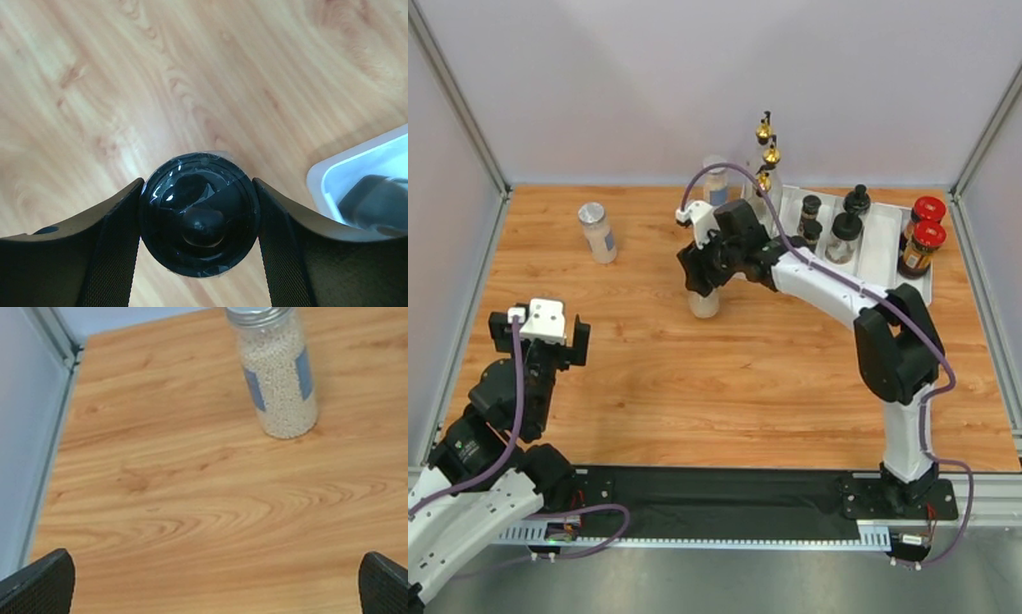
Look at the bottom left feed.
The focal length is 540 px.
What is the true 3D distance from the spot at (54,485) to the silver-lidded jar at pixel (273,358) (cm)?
I get 27.9cm.
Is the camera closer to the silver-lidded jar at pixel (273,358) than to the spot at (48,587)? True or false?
False.
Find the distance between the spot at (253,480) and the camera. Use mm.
I'd estimate 505mm.
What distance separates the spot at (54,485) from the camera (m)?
0.581m or so.
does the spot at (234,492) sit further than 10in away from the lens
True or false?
True.
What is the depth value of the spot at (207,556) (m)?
0.467m, roughly.
